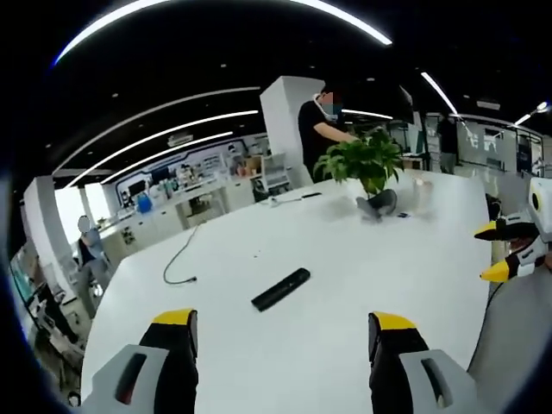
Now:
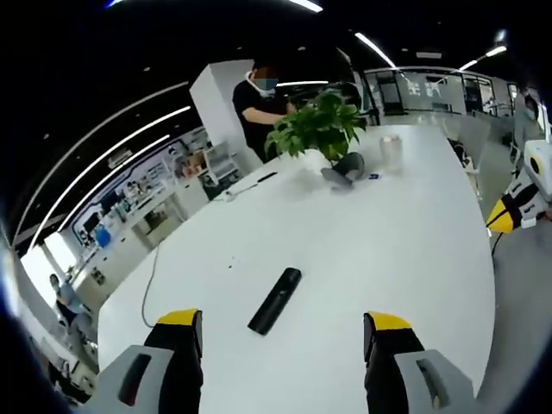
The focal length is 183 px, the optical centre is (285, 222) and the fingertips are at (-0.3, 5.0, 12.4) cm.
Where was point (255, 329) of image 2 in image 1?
[257, 305]
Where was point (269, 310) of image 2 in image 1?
[274, 294]
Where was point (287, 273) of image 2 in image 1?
[299, 272]
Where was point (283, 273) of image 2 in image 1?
[295, 271]
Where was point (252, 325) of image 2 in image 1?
[255, 301]
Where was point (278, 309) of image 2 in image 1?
[282, 295]
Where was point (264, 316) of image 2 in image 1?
[268, 298]
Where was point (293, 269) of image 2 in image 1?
[305, 270]
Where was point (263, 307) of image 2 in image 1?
[269, 291]
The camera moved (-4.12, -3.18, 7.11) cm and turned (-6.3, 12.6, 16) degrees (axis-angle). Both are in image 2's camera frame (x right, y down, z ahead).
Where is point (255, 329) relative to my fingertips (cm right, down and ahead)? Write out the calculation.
Same point in image 1: (257, 305)
Lens distortion: too large to triangulate
Depth by eye ≈ 27.9 cm
Right of the camera ≈ -5.3 cm
Down from the camera ≈ 18.7 cm
From the fingertips = (right, down, depth) − fingertips = (-5.3, 18.7, 27.9) − (-0.3, 5.0, 12.4) = (-5.0, 13.7, 15.5) cm
Would the fingertips close on that exact spot? no
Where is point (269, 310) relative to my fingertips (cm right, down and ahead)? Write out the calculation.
Same point in image 1: (274, 294)
Lens distortion: too large to triangulate
Depth by eye ≈ 30.3 cm
Right of the camera ≈ -2.9 cm
Down from the camera ≈ 16.0 cm
From the fingertips = (right, down, depth) − fingertips = (-2.9, 16.0, 30.3) − (-0.3, 5.0, 12.4) = (-2.6, 11.0, 17.9) cm
Would the fingertips close on that exact spot? no
